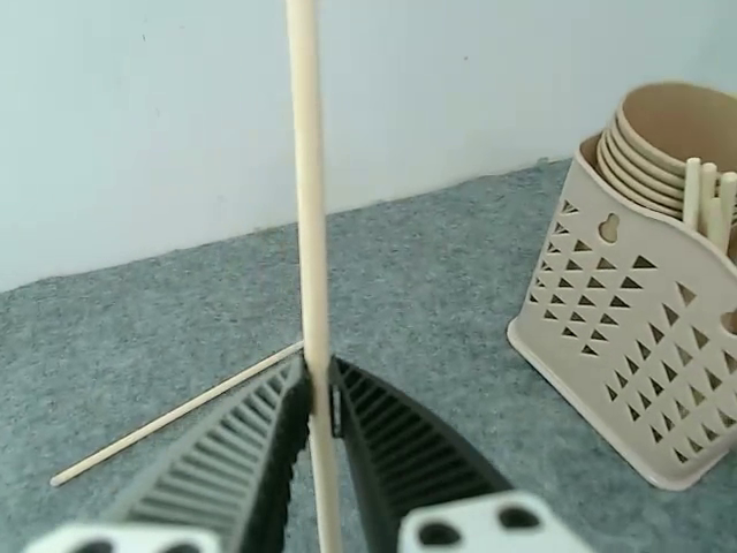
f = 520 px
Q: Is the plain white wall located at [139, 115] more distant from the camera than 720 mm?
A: nope
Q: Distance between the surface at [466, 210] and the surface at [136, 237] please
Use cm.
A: about 30.4 cm
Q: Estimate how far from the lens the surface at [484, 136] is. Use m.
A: about 0.523 m
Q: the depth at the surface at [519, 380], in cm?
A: about 35.7 cm
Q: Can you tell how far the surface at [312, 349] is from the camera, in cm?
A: about 12.5 cm
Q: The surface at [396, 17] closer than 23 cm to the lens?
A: nope
